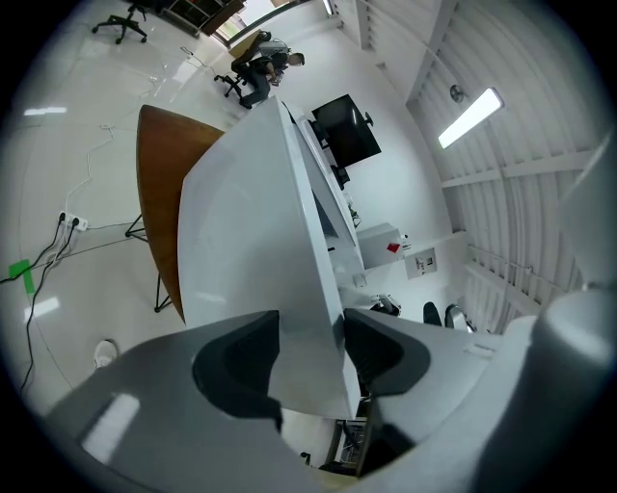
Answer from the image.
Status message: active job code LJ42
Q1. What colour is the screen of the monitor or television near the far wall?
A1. Black

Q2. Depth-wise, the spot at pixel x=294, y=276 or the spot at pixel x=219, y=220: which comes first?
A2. spot at pixel x=294, y=276

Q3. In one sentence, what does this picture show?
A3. It shows a gripper at the edge of a large white panel in a bright room, with a person seated in the background.

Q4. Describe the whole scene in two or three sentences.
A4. A wide fisheye view, turned on its side, shows a bright room with a glossy pale floor and a white ribbed ceiling with a lit lamp. A gripper with dark fingertips is at a large white panel in the foreground, next to a brown wooden surface. In the background, a person sits on a chair and a dark screen is near the wall.

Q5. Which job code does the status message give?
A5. The active job code is LJ42.

